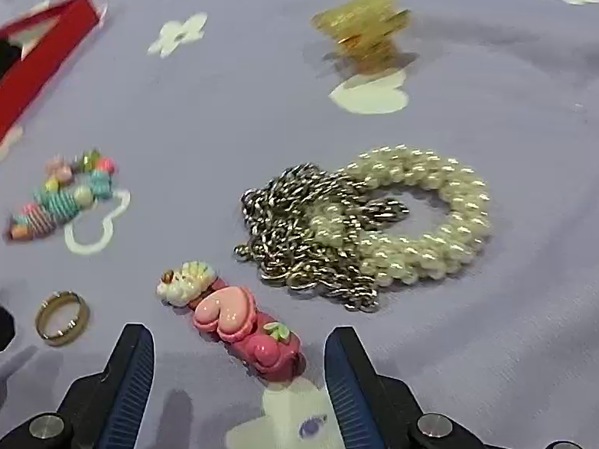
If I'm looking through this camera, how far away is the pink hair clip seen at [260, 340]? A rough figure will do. About 0.13 metres.
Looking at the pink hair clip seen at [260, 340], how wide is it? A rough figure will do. About 0.02 metres.
